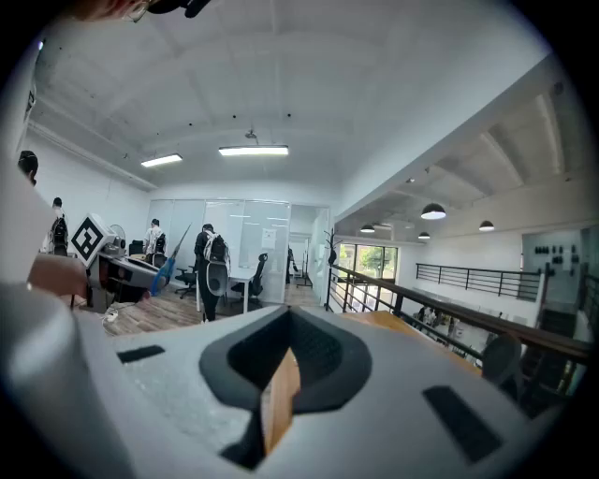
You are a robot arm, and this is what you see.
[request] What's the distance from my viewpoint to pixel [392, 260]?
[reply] about 6.40 metres
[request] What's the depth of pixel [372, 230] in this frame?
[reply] about 4.63 metres
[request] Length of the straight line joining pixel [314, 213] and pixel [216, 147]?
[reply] about 2.92 metres
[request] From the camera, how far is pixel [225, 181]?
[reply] about 3.14 metres
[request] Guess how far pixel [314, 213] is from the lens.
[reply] about 3.55 metres
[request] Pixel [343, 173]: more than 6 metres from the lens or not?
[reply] no
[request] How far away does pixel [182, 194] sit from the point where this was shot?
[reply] about 3.05 metres
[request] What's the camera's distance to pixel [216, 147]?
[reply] about 2.76 metres
